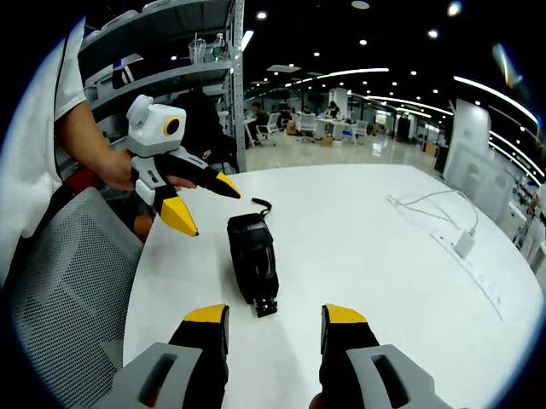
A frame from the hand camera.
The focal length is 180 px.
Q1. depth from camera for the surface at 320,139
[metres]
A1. I'd estimate 4.063 m.

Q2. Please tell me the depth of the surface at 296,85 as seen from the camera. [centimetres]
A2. Roughly 461.7 cm from the viewpoint.

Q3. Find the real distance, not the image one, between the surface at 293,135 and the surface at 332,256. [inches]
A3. It comes to 190.9 in.

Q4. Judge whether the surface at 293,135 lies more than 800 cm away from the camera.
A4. no

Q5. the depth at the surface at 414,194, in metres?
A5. Roughly 0.455 m from the viewpoint.

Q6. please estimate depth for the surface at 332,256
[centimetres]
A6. The surface at 332,256 sits about 26.2 cm away.

